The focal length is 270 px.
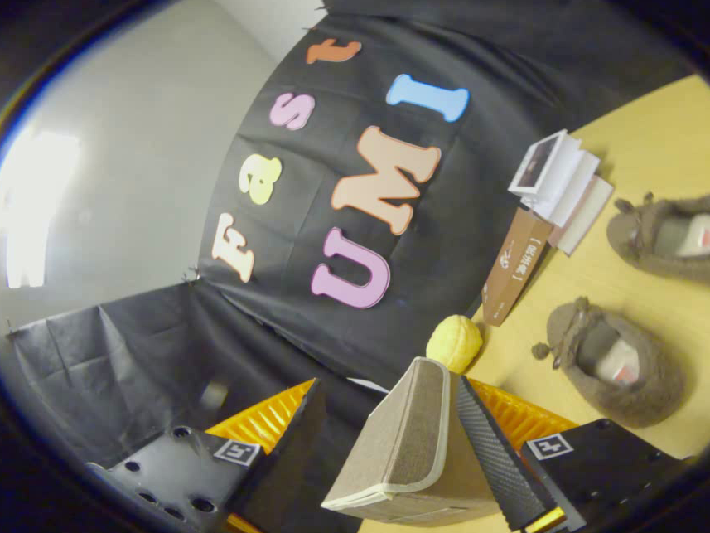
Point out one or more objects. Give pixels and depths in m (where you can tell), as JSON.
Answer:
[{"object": "storage box", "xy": [403, 441]}, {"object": "brown carton", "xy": [515, 267], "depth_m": 0.492}, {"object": "desk", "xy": [668, 134]}]

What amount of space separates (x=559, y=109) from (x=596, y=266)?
31.25 inches

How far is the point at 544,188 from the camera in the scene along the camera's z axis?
395 millimetres

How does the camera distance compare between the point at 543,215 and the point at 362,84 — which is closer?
the point at 543,215

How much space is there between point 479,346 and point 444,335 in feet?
0.292

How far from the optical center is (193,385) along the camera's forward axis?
733 mm

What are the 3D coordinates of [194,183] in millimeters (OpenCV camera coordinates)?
(-942, -546, 1302)

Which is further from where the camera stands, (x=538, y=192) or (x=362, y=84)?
(x=362, y=84)

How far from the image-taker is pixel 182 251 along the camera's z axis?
4.724 ft

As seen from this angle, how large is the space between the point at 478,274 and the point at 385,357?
578mm

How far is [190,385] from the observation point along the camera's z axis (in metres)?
0.723

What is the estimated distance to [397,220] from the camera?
98.2 centimetres

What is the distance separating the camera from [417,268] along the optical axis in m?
1.001

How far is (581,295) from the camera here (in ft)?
0.999

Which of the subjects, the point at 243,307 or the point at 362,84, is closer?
the point at 362,84

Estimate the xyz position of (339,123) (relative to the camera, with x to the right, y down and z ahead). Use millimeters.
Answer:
(-86, -666, 971)

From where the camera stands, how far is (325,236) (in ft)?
3.685

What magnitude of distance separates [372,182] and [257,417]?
3.258 feet
